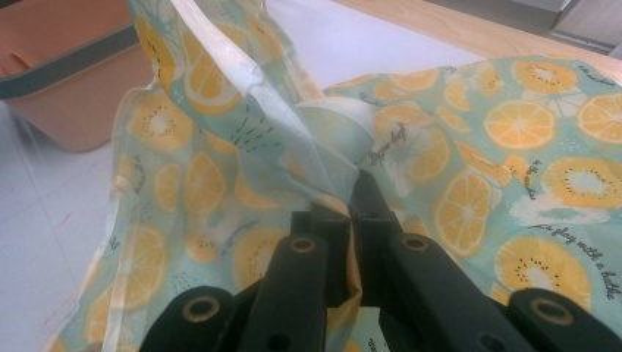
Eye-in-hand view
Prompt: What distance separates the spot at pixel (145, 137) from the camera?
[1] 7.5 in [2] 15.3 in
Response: 1

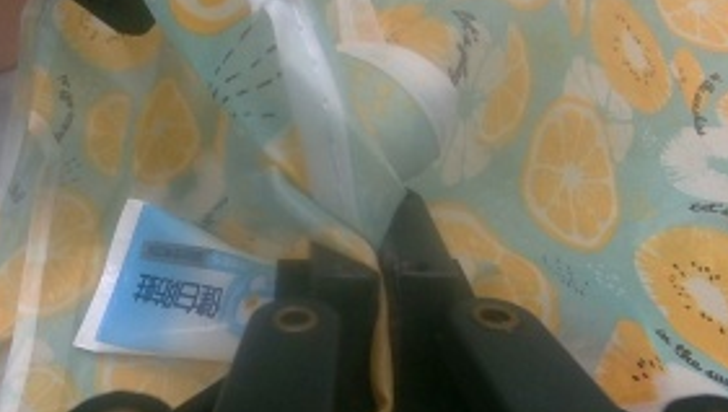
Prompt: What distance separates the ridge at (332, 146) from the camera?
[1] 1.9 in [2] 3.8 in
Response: 2

